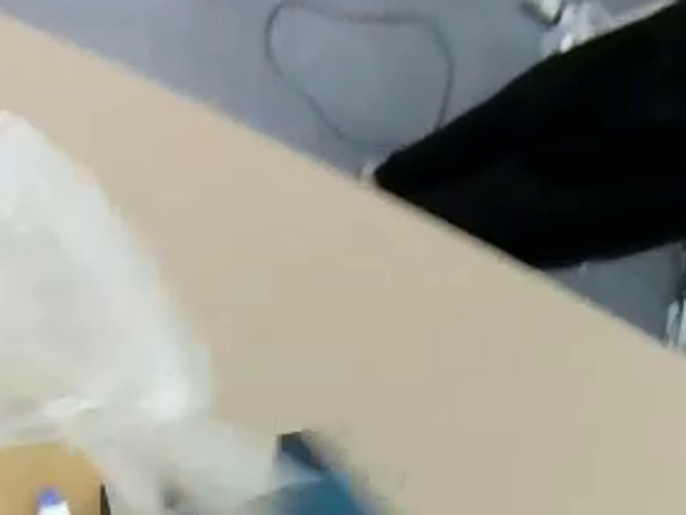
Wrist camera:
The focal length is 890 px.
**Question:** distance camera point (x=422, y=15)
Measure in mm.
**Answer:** 2001 millimeters

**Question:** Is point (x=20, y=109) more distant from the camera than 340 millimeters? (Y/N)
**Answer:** Y

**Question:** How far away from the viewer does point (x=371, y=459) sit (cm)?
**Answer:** 58.8 centimeters

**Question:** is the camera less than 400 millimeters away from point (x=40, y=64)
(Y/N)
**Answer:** N

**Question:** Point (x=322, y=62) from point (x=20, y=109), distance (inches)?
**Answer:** 53.4 inches

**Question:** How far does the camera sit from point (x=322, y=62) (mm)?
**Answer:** 1820 millimeters

